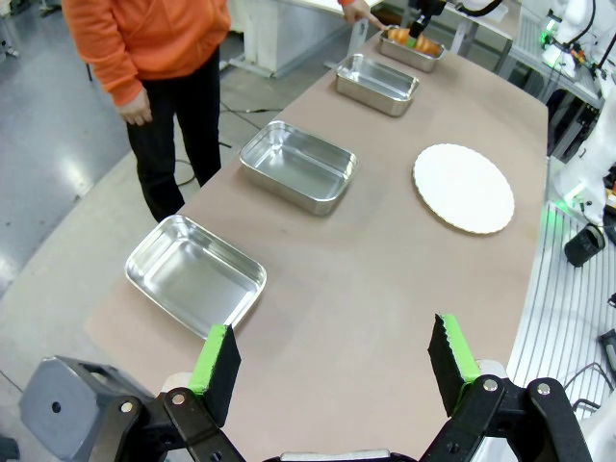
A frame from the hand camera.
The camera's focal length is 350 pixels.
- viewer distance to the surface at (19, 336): 1.22 m.
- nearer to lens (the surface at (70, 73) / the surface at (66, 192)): The surface at (66, 192).
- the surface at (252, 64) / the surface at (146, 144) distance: 1.56 m.
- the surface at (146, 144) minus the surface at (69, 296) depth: -0.36 m.
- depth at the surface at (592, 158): 0.72 m.
